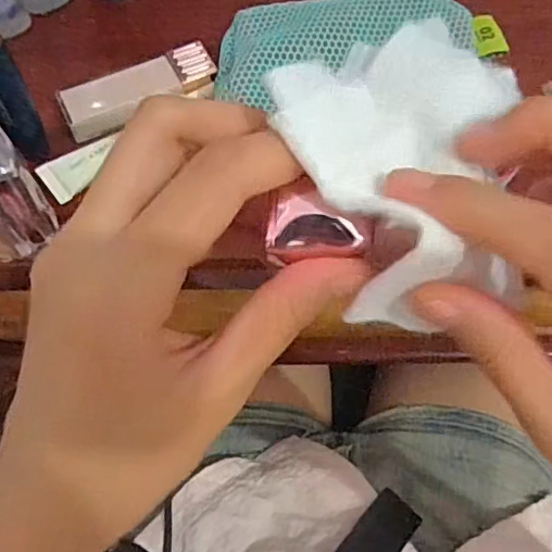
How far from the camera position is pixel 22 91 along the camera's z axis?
0.320 m

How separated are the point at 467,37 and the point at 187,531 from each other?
13.94 inches

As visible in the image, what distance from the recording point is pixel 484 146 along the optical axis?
0.155 m

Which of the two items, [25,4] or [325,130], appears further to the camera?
[25,4]

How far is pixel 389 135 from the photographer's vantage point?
0.567ft

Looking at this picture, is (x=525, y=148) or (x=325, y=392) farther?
(x=325, y=392)

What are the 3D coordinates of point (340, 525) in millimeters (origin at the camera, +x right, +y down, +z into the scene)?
(43, 163, 408)

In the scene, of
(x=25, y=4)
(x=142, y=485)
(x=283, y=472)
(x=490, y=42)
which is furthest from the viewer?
(x=283, y=472)

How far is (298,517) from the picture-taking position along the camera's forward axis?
41.9cm

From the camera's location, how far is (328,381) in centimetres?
58.3

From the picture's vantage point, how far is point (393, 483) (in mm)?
457

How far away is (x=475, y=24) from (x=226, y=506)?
1.120 feet

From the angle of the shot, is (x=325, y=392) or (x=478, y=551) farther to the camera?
(x=325, y=392)

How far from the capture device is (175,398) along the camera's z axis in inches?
6.33

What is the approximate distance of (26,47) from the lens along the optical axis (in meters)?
0.414

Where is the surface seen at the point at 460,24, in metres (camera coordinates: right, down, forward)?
(0.101, -0.138, 0.332)

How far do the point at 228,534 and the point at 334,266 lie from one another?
0.311 metres

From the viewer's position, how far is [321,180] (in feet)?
0.501

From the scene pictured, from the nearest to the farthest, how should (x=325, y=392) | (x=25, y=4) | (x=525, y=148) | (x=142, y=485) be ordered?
(x=525, y=148) < (x=142, y=485) < (x=25, y=4) < (x=325, y=392)

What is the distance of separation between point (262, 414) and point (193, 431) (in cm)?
34.0

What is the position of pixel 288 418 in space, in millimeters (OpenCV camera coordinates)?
(11, 116, 506)

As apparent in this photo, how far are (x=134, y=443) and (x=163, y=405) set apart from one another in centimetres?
1.3

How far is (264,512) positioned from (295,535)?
2.6cm
